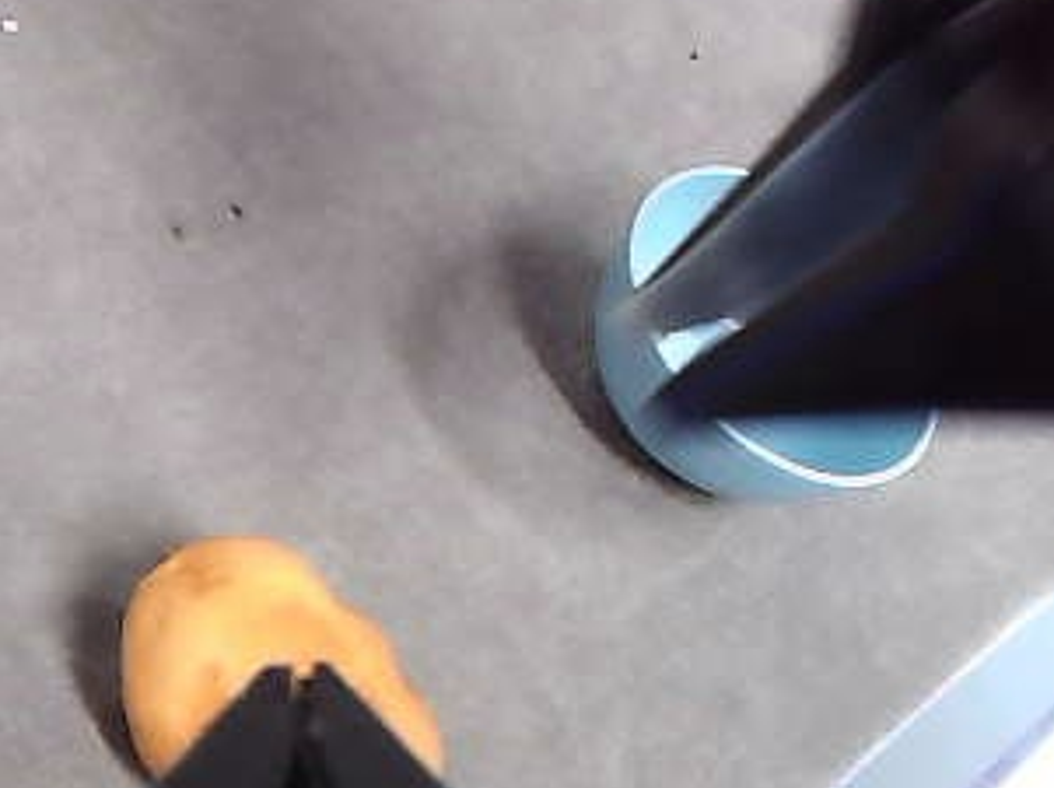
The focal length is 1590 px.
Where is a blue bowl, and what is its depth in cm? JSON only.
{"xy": [803, 457], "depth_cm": 49.6}
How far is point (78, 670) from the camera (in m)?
0.410
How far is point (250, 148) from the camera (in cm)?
52.2
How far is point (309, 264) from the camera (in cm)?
50.9
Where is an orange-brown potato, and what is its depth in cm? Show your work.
Position in the image: (225, 607)
Endpoints: (123, 657), (393, 654)
Span in pixels = sqrt((393 - 123)^2 + (657 - 654)^2) = 270 px
True span ≈ 7.0 cm
Depth = focal length * true span / span in pixels = 1590 * 7.0 / 270 = 41.2 cm
